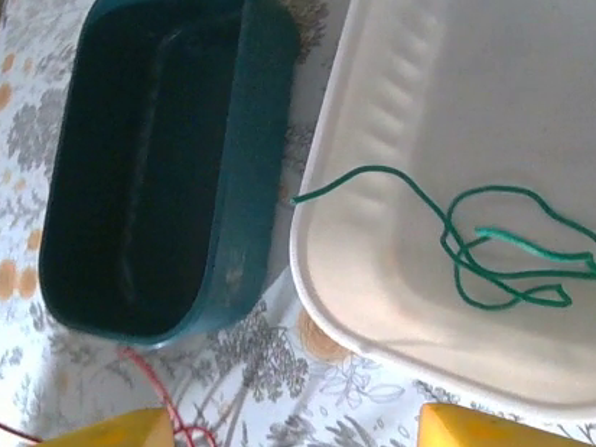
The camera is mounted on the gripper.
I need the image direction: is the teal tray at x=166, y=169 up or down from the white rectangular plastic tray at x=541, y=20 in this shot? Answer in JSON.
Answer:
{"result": "down"}
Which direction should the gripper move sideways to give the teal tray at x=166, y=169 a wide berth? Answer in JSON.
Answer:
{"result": "right"}
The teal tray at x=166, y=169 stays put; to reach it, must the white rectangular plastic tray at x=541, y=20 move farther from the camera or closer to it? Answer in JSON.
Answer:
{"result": "farther"}
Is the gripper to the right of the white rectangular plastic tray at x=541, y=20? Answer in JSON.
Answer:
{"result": false}
